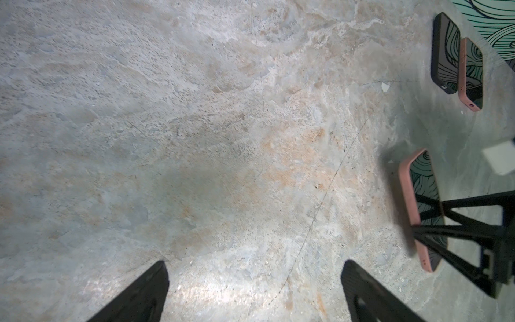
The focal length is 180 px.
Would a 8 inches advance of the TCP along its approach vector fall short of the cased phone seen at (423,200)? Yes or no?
no

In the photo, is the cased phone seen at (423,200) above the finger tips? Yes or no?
yes

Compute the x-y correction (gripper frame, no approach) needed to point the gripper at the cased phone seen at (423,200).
right 22.3 centimetres and down 5.5 centimetres

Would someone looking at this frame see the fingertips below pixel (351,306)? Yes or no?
no

